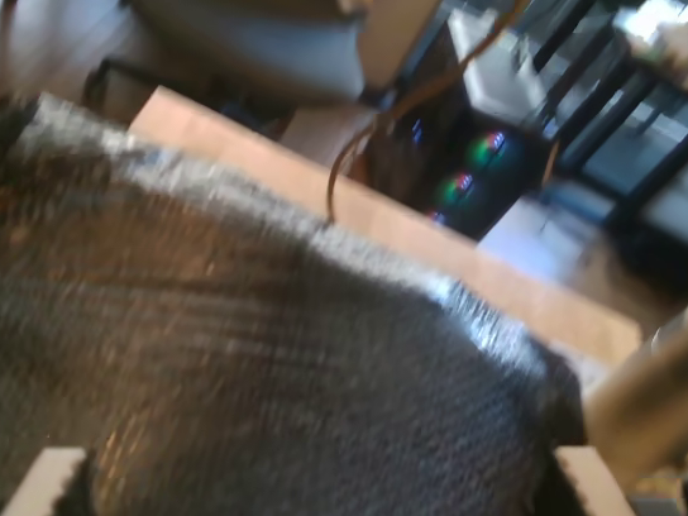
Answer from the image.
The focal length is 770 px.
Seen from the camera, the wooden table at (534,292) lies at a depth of 854 mm.
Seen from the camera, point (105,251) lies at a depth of 501 mm.
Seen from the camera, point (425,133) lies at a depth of 1963 mm.
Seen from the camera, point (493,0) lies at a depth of 3038 mm.
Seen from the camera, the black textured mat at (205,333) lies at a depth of 495 mm.
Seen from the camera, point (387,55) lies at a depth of 2426 mm.
